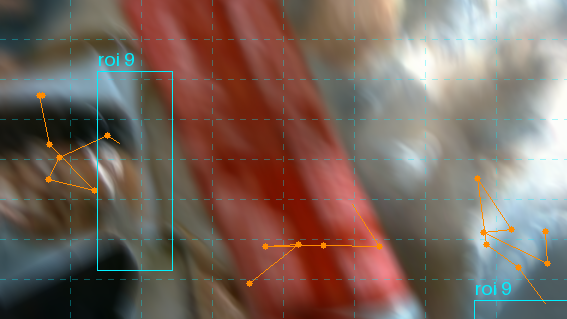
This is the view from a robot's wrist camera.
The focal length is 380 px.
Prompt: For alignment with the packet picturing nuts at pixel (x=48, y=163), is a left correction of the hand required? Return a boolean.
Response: True

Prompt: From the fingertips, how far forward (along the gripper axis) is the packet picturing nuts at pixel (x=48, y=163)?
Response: Approx. 2.0 cm.

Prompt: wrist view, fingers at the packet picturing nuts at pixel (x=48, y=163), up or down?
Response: Up.

